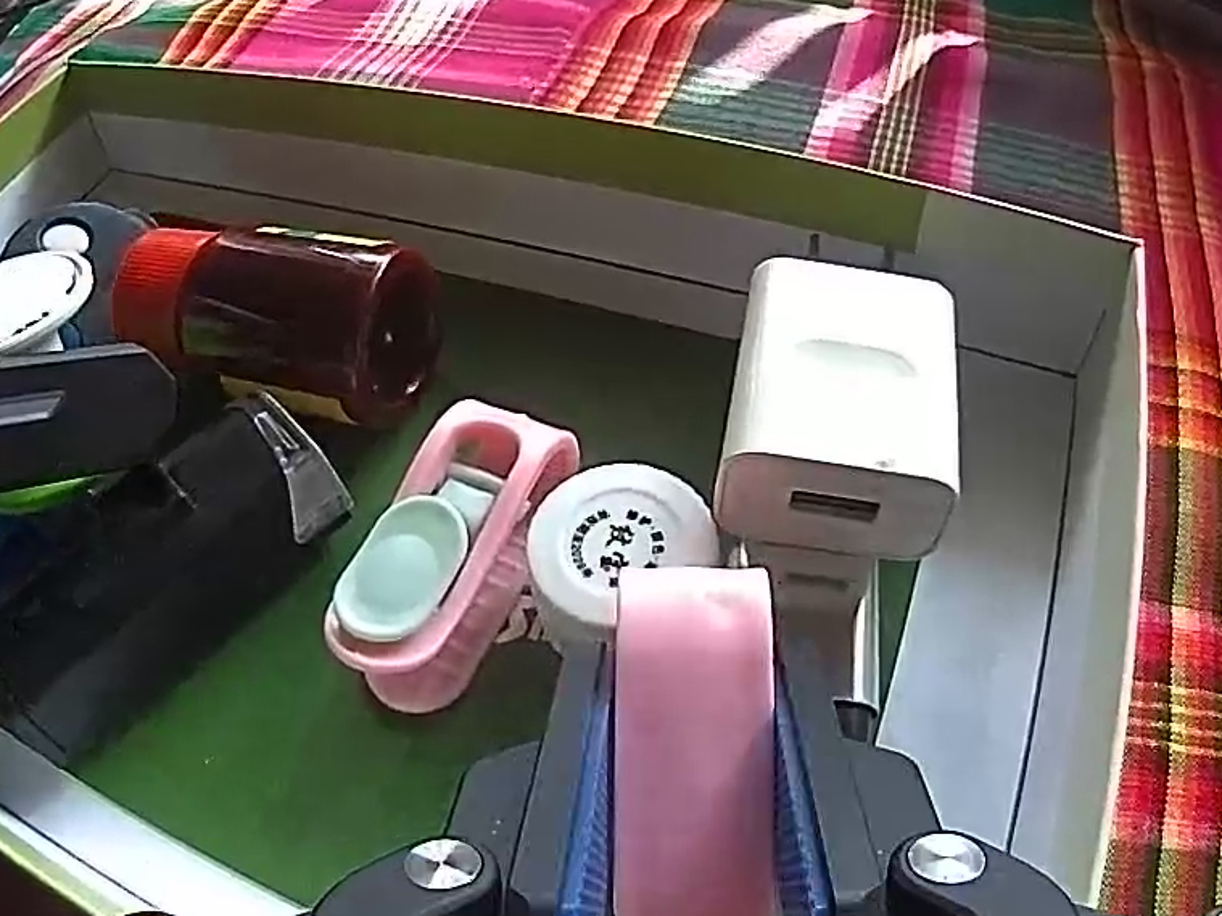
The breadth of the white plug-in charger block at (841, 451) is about 32 millimetres.
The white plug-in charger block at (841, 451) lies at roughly 130 millimetres from the camera.
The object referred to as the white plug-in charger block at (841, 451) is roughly 47 millimetres long.
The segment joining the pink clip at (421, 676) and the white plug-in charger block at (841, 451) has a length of 64 millimetres.
